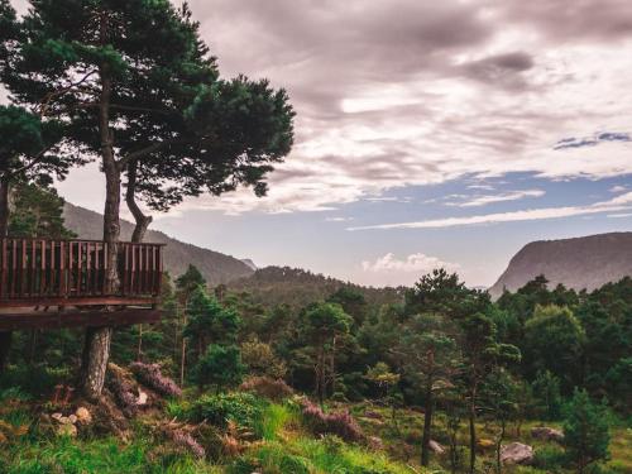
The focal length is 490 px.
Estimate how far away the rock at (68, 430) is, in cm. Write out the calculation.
Endpoints: (56, 430), (77, 432)
Real size ~ 41.0 cm
Size in pixels = sqrt((77 - 56)**2 + (432 - 430)**2) = 21 px
Distance from the camera = focal length * real size / size in pixels = 490 * 41.0 / 21 = 956.7 cm
